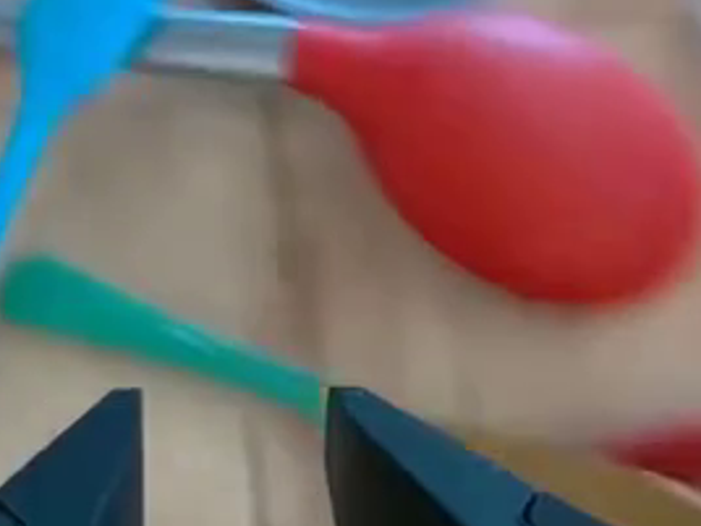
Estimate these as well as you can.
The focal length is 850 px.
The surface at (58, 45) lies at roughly 21.5 cm from the camera.
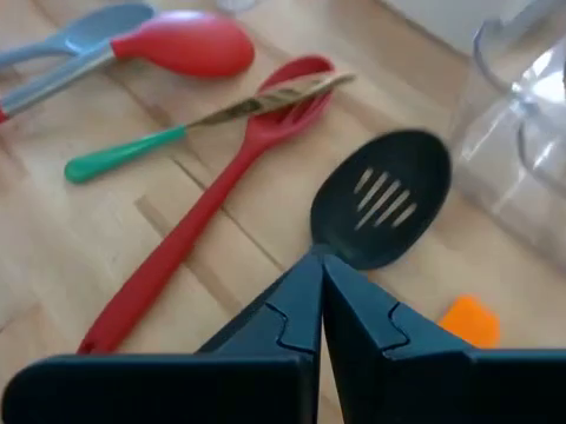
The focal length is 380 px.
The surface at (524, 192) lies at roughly 25.9 cm from the camera.
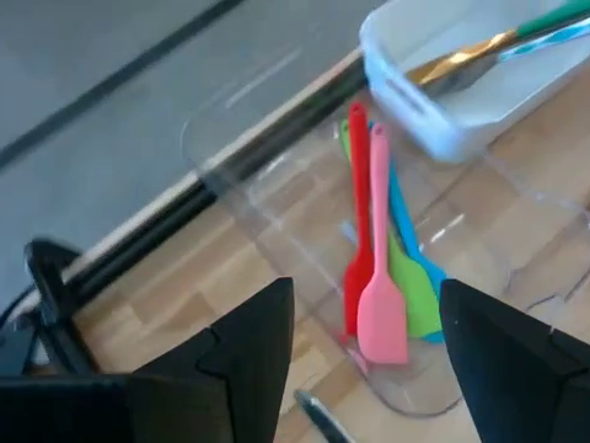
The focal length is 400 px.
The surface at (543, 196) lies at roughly 33.9 cm from the camera.
